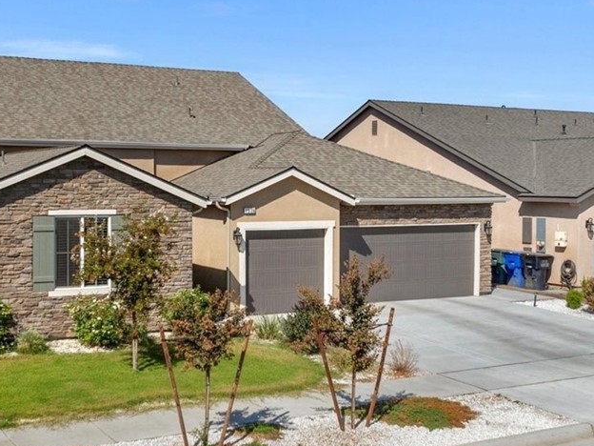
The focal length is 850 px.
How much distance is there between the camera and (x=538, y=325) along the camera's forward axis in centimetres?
2040

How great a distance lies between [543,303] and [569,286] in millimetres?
3198

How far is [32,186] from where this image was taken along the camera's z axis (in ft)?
55.6

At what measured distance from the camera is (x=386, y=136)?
32121 millimetres

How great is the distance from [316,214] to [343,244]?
1465mm

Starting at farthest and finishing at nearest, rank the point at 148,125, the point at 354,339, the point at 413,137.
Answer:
the point at 413,137, the point at 148,125, the point at 354,339

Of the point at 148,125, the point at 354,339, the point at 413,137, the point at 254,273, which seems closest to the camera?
the point at 354,339

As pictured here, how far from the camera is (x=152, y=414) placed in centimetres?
1217

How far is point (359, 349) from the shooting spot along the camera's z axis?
37.5ft

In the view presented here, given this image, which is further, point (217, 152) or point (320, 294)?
point (217, 152)

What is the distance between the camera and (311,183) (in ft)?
69.7

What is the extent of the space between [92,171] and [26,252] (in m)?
2.19

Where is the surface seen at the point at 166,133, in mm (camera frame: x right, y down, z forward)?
(-3954, -2692, 25460)

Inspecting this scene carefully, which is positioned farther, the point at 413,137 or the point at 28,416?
the point at 413,137

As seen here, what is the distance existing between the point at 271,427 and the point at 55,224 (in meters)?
7.73

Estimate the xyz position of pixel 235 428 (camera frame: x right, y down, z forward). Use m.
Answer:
(-0.85, 2.83, 11.62)

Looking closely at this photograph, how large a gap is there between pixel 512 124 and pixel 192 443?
25.6m

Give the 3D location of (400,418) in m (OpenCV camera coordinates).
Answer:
(1.48, 2.81, 12.29)

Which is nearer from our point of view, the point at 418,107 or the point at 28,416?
the point at 28,416

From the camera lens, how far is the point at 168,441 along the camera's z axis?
1092 centimetres

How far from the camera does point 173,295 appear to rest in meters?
18.4

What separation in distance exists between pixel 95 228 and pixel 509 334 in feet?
31.5

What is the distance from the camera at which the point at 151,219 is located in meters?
14.4
